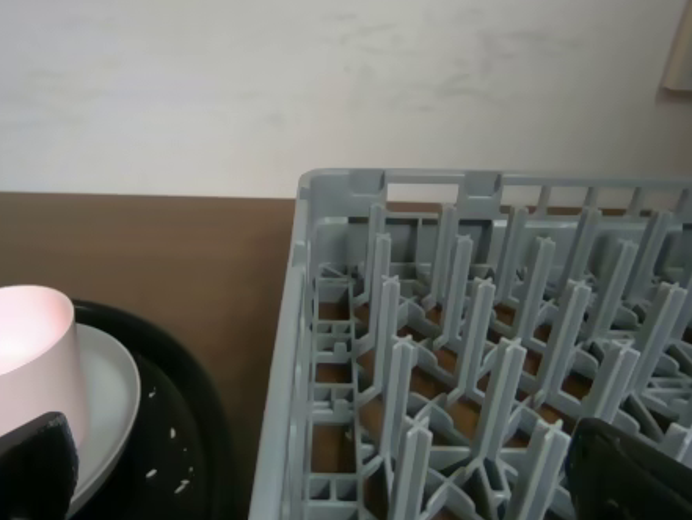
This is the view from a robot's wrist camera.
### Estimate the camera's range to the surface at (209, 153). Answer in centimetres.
60.0 centimetres.

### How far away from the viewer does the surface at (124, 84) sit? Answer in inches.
22.1 inches.

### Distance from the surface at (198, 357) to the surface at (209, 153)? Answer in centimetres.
31.0 centimetres.

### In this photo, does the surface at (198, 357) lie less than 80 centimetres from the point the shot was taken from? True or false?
True.

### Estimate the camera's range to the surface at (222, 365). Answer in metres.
0.364 metres.

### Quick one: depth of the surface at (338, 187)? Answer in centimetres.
42.7 centimetres.

